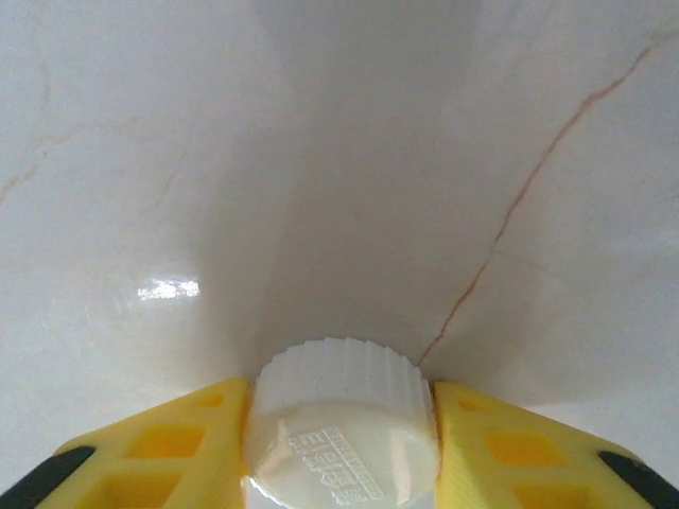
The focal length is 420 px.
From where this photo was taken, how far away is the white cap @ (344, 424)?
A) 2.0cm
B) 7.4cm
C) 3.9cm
B)
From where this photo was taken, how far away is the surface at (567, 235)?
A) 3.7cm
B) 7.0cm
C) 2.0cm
B)
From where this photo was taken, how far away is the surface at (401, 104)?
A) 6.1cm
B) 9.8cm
A)
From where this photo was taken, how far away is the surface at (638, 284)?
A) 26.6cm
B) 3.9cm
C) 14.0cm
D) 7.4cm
D)
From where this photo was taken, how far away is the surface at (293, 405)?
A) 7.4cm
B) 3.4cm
A)
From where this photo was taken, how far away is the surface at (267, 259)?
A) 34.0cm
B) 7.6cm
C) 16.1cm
B)
